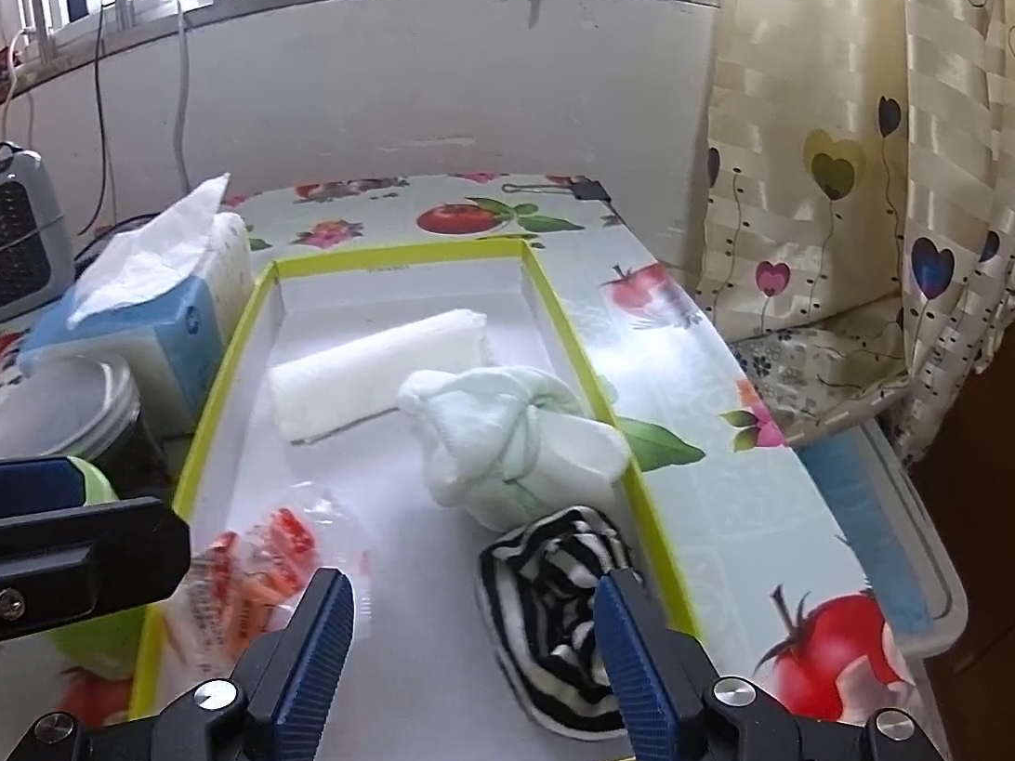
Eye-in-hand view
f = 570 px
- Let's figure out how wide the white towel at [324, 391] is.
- roughly 3.5 centimeters
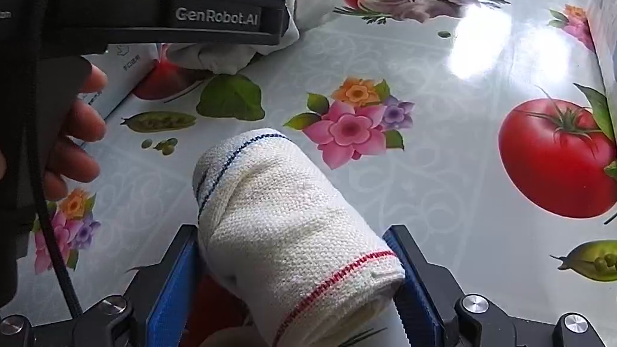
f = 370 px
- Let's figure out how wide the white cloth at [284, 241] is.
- roughly 4.5 centimeters
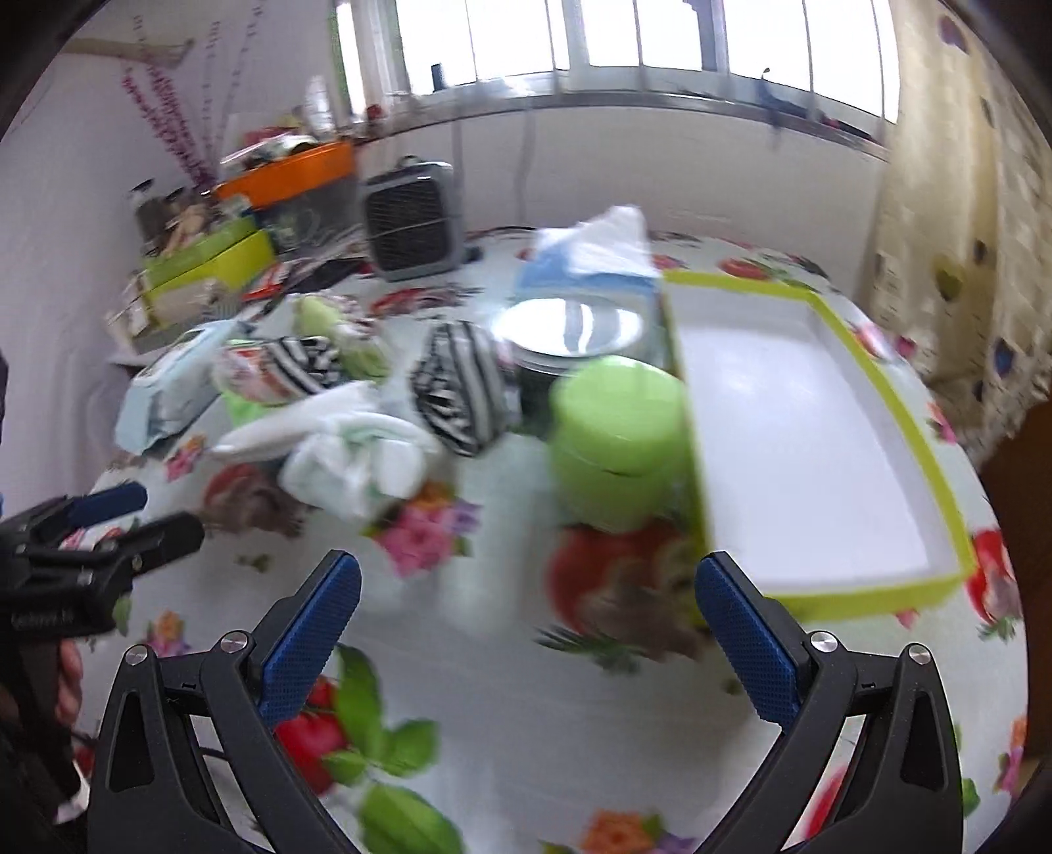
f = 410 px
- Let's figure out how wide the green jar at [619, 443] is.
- roughly 5.5 centimeters
